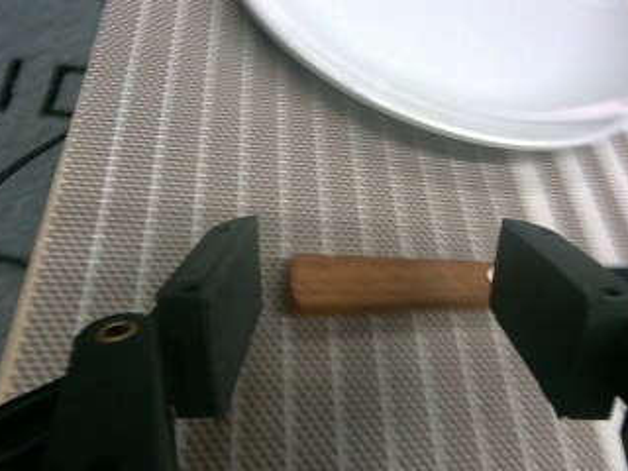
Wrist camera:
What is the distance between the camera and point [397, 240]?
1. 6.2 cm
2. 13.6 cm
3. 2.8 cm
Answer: 2
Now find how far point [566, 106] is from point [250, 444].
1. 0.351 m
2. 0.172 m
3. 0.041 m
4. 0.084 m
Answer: 2
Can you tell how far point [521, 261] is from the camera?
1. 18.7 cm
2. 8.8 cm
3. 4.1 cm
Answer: 2
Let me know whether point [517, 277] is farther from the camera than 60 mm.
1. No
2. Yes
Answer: 2
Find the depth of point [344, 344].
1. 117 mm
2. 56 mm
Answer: 1
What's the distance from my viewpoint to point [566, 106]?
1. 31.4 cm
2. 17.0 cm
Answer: 2
